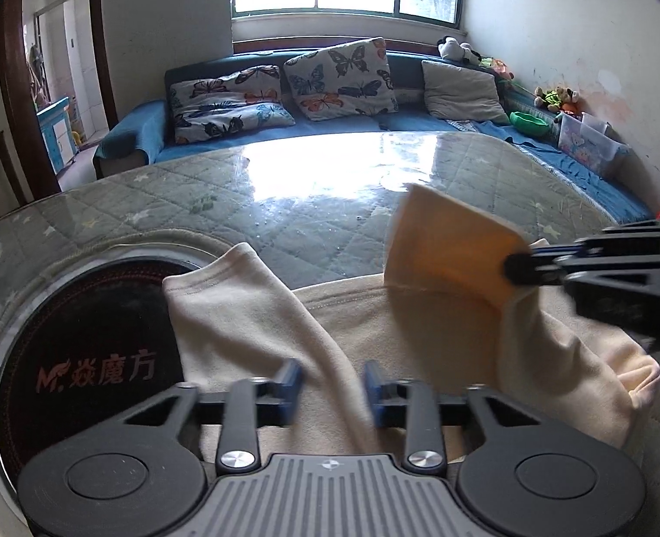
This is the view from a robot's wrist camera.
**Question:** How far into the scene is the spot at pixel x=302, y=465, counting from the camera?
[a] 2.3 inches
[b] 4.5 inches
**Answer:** a

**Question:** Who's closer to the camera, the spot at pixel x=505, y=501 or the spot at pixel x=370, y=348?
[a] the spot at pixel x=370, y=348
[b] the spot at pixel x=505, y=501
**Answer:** b

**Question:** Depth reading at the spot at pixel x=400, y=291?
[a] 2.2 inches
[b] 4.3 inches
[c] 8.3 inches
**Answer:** c

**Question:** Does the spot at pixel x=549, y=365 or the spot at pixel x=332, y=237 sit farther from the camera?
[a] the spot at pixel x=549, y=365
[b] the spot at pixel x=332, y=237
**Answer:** b

